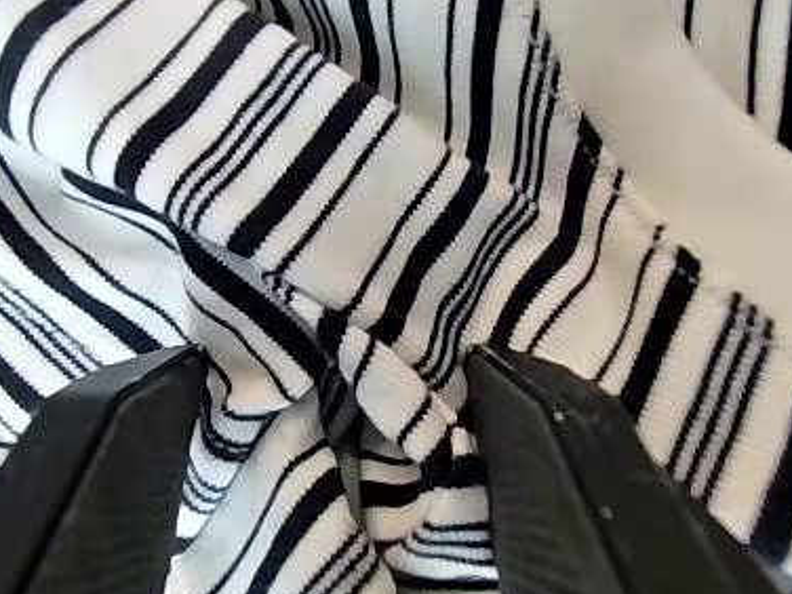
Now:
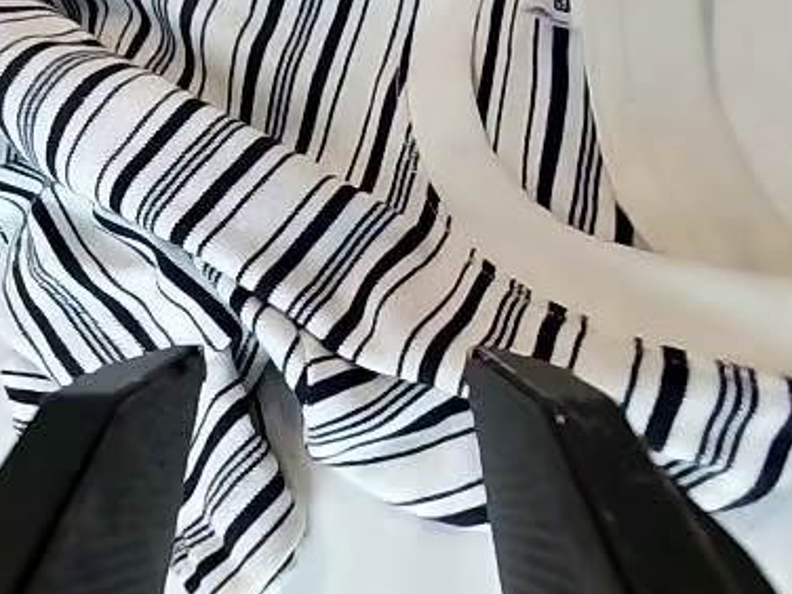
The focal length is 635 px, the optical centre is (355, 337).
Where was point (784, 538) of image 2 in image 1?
out of view
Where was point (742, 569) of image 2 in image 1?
on the gripper
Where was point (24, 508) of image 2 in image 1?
on the gripper
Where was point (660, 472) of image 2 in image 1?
on the gripper
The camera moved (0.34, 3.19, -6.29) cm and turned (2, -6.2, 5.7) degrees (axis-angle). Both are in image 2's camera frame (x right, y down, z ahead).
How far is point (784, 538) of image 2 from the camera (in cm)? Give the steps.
Match in image 1: out of view, so can't triangulate
Depth by eye ≈ 11.5 cm
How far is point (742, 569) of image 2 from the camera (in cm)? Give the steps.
Match in image 1: it moves with the camera, so can't triangulate
Depth by eye ≈ 5.7 cm
